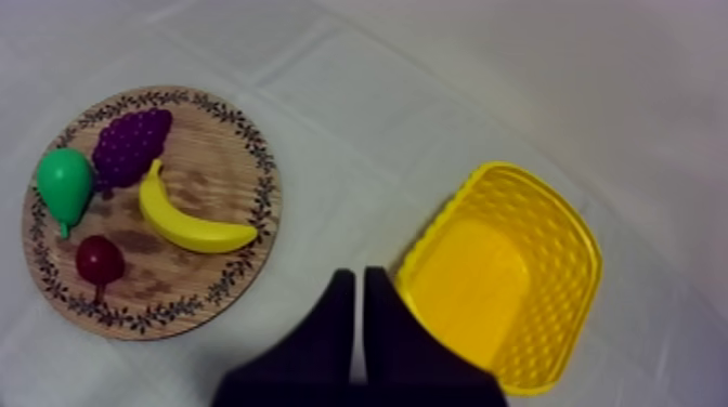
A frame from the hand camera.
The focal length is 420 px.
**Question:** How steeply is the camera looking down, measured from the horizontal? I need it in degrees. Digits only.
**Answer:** 61

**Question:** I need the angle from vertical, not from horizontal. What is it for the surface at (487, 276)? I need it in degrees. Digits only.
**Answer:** 89

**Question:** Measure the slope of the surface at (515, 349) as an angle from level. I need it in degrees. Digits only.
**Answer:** 72

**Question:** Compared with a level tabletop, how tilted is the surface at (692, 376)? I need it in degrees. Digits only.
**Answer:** 0

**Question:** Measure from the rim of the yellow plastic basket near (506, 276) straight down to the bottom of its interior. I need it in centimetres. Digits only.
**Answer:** 10.3

